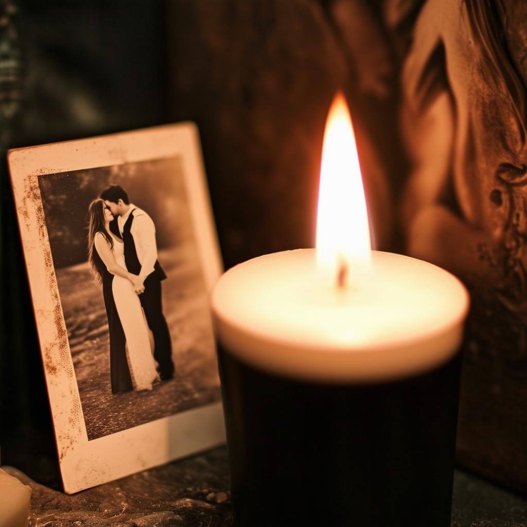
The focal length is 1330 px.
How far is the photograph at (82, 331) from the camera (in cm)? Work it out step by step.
Edges: (98, 136), (156, 467)
True size ≈ 9.3 cm
Size in pixels = √((156 - 98)² + (467 - 136)²) = 336 px
Distance from the camera = focal length · true size / size in pixels = 1330 · 9.3 / 336 = 36.8 cm
